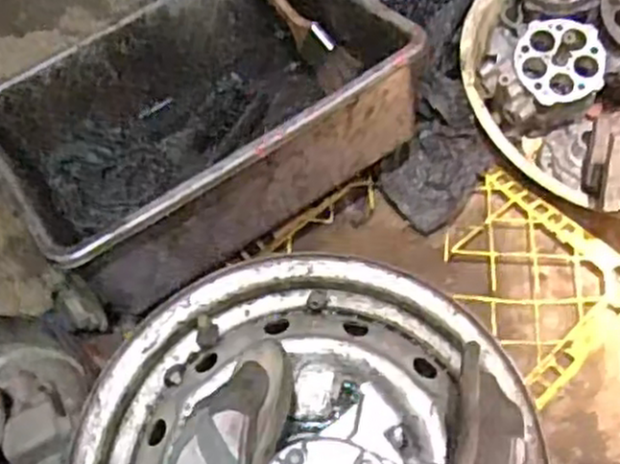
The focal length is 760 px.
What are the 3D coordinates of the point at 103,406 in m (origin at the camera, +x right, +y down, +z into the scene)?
(-0.162, 0.137, 0.607)

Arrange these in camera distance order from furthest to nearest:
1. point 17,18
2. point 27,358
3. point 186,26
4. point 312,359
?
point 17,18 > point 186,26 > point 27,358 > point 312,359

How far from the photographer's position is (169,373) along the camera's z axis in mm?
639

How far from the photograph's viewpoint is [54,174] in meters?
0.824

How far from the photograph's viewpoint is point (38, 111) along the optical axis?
820mm

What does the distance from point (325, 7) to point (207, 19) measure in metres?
0.145

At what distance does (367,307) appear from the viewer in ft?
2.185

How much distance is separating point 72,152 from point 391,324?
41.2 cm

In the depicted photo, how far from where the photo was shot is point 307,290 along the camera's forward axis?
2.180ft

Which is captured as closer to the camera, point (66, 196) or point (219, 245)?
point (219, 245)

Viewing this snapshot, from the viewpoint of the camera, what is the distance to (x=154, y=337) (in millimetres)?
633

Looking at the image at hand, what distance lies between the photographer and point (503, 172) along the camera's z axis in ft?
2.656

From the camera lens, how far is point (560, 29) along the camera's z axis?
30.04 inches

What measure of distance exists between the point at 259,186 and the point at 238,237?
5.5 centimetres

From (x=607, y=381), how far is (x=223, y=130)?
0.455 meters

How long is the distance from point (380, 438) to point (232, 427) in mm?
99

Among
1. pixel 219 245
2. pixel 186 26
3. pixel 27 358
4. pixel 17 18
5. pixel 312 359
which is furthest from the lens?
pixel 17 18

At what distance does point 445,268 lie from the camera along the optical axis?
785 millimetres

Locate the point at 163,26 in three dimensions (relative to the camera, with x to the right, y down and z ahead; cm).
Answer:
(-16.1, -22.8, 84.8)

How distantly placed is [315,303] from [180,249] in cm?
12.8

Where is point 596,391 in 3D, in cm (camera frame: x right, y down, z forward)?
(27.5, 15.3, 71.6)

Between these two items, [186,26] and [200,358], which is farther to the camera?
[186,26]
